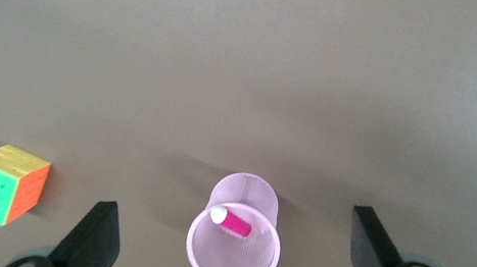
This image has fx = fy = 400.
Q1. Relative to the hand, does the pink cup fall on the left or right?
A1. left

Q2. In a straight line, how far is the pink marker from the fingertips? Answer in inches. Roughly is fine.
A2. ~8 inches

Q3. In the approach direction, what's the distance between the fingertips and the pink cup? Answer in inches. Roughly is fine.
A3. ~11 inches

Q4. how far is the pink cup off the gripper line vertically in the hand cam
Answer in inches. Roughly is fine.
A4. down 6 inches

